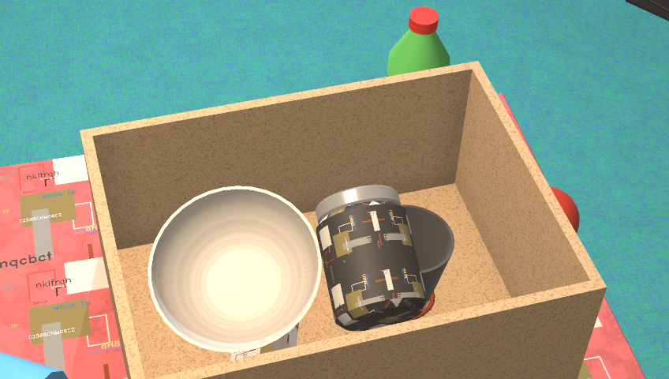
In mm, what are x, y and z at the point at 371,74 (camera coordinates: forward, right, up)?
(2501, 79, 247)

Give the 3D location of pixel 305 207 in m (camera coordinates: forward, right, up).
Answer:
(1.244, -0.031, -0.019)

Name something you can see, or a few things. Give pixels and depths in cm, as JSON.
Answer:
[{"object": "bowl", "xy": [234, 269], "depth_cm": 107.4}]

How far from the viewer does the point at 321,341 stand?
93.3cm

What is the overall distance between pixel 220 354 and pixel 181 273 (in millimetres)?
105

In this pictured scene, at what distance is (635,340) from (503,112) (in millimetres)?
1045

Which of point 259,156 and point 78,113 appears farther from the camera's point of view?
point 78,113

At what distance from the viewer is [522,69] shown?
252.8 centimetres

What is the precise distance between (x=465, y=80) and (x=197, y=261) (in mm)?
328

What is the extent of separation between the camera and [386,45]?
2.569 metres

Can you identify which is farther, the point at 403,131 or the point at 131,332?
the point at 403,131

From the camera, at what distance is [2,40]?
8.337 ft

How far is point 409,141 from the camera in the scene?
121.6 cm

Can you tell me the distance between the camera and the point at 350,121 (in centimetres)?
117.0

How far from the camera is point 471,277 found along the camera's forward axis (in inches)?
47.11

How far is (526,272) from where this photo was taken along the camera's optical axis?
1125mm

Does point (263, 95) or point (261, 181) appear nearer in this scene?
point (261, 181)

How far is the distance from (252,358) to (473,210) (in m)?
0.402
